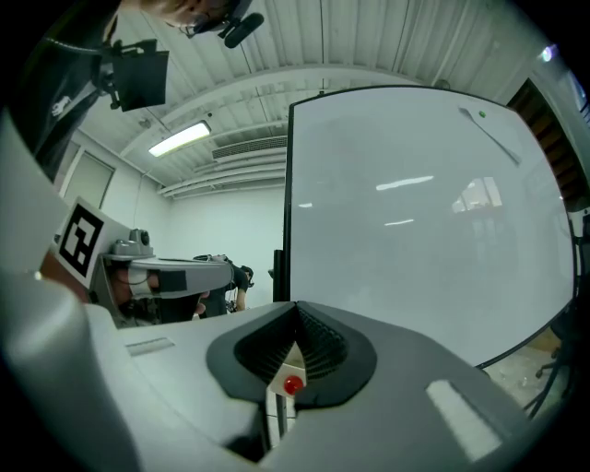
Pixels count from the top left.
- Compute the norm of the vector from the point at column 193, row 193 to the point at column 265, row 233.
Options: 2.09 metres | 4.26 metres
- 2.09 metres
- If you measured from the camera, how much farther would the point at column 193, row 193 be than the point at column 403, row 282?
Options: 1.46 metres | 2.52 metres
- 2.52 metres
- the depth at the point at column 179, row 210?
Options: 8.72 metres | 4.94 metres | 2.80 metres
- 2.80 metres
